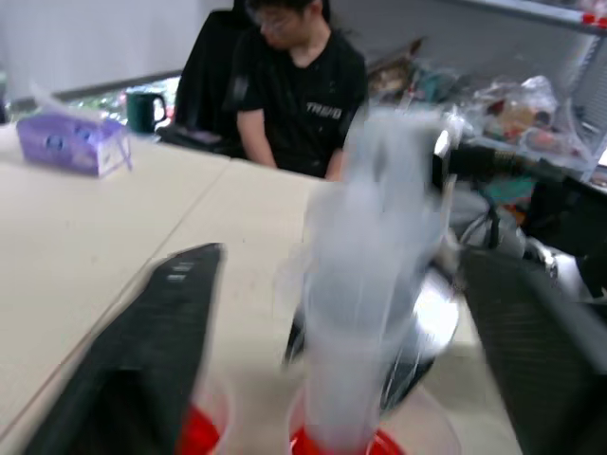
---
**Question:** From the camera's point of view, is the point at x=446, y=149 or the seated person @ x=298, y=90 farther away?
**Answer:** the seated person @ x=298, y=90

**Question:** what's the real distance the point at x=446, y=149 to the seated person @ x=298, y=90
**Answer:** roughly 95.9cm

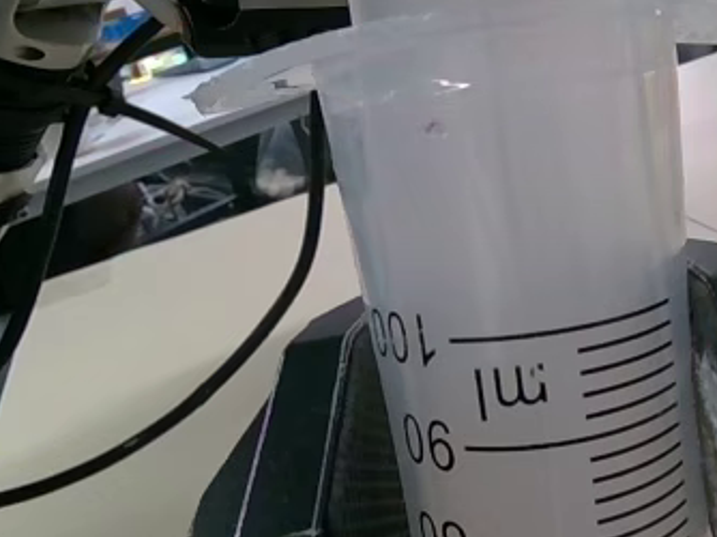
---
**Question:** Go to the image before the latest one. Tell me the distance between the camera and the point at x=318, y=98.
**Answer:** roughly 106.0cm

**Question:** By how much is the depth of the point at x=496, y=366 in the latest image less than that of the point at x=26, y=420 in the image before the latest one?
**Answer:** 18.2cm

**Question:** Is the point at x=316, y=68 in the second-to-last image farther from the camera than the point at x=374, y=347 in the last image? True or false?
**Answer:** true

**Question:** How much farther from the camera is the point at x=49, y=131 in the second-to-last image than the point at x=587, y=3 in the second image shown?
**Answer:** 46.2cm

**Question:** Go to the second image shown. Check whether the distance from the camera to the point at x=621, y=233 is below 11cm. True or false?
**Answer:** true

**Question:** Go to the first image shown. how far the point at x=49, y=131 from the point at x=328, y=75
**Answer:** roughly 73.0cm

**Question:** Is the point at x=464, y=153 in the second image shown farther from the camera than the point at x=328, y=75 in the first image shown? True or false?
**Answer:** false

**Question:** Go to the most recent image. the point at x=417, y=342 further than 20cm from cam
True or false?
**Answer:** false

